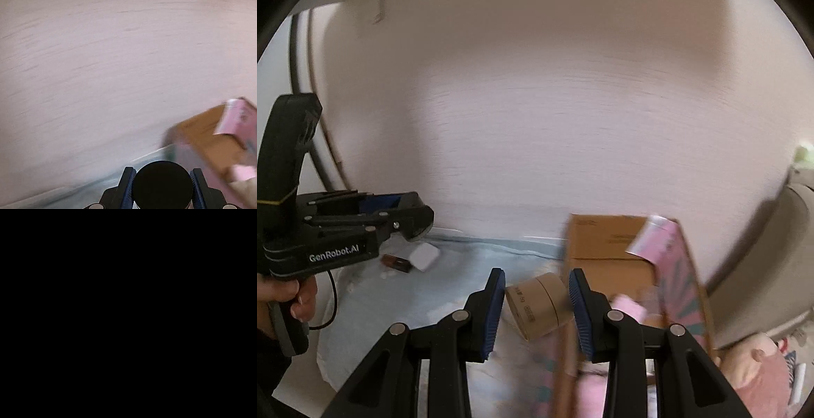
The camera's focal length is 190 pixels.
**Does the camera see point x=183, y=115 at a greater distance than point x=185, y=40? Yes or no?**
yes

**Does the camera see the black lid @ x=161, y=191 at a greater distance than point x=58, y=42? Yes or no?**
no

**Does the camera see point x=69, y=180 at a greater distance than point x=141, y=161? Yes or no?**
no

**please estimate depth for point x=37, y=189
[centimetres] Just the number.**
27.1

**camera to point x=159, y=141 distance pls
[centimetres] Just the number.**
32.3

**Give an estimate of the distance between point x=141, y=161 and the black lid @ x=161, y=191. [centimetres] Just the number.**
23.9

